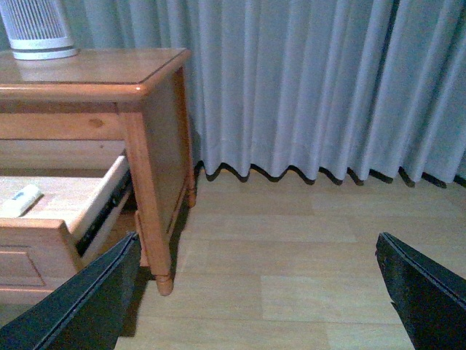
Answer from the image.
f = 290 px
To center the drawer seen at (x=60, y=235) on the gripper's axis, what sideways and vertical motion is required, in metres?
left: 0.189 / down: 0.132
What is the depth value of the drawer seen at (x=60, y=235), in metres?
0.301
